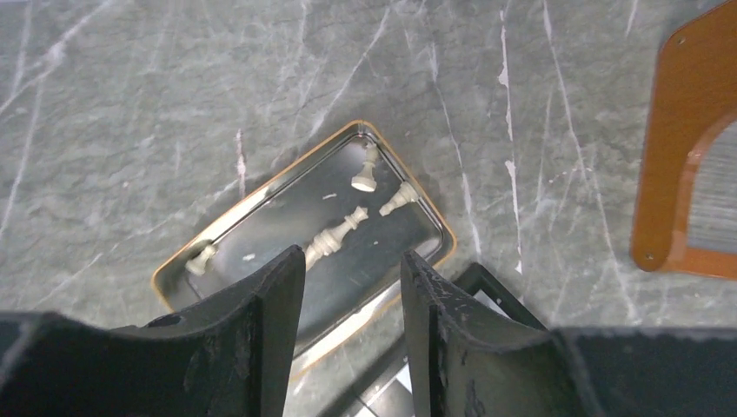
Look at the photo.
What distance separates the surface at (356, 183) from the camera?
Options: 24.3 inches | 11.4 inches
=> 11.4 inches
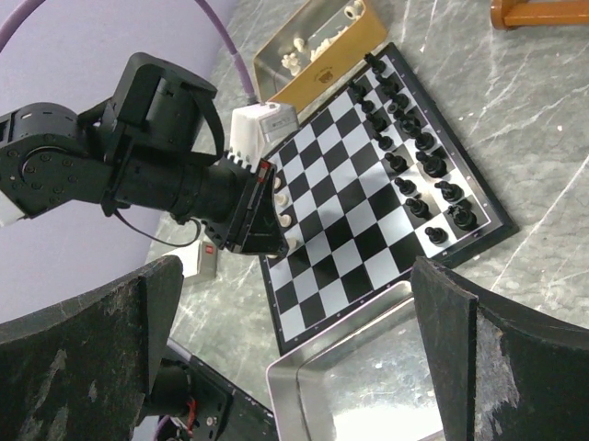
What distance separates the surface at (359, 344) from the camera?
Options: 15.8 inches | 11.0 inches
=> 15.8 inches
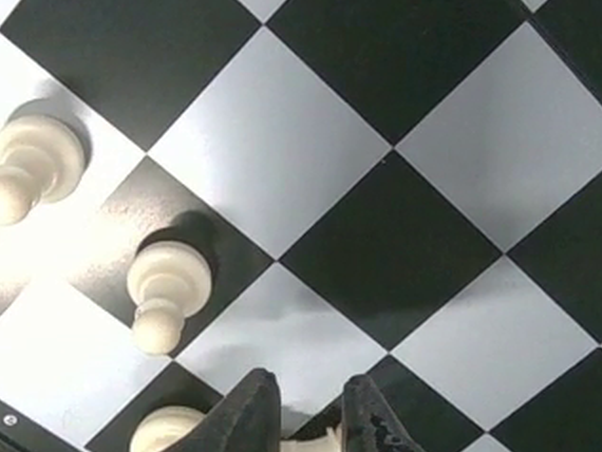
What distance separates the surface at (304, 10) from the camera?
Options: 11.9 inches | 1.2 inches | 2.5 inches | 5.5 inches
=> 5.5 inches
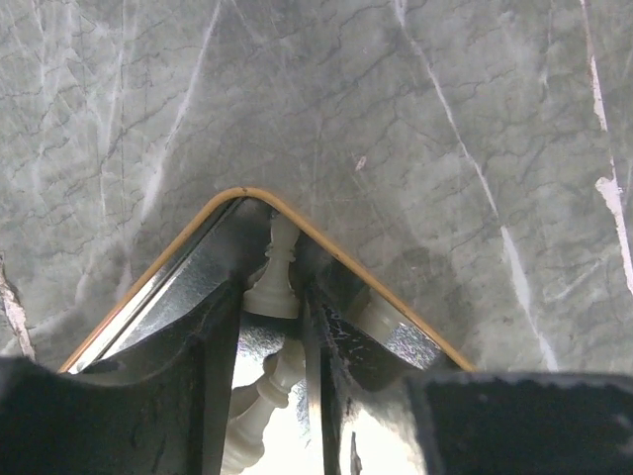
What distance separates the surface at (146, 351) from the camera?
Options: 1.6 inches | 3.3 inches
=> 3.3 inches
